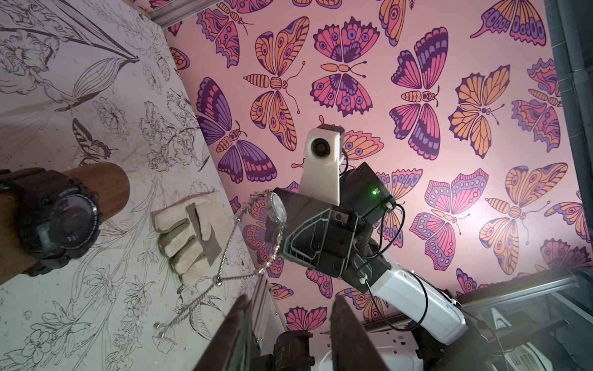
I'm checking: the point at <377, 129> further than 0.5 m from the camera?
yes

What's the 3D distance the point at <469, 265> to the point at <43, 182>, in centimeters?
90.7 cm

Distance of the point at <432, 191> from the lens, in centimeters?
The point at <432, 191> sits about 68.4 cm away.

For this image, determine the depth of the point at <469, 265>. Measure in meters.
Somewhere near 0.722 m.

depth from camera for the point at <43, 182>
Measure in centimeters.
It's about 16.7 cm away.

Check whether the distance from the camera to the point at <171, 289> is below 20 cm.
no

